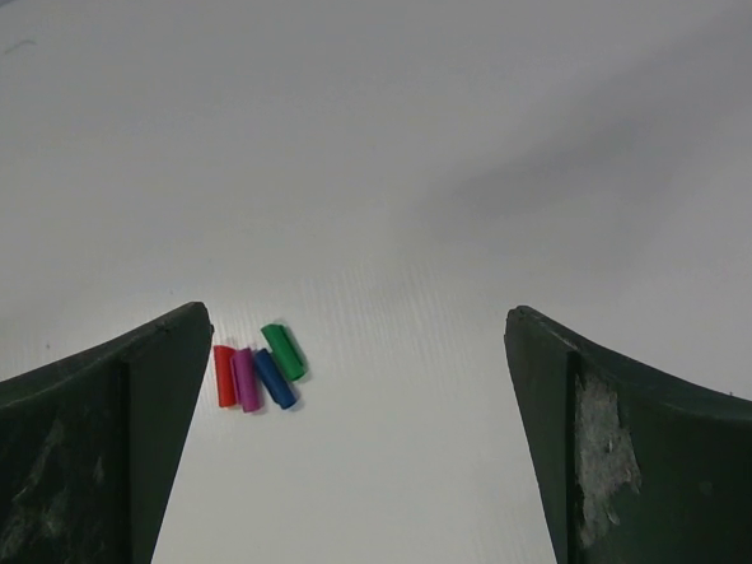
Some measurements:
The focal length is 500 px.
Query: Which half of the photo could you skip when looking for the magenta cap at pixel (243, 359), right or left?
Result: right
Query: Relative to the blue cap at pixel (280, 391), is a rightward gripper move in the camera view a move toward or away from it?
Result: away from
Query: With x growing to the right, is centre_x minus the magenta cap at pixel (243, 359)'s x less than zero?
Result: no
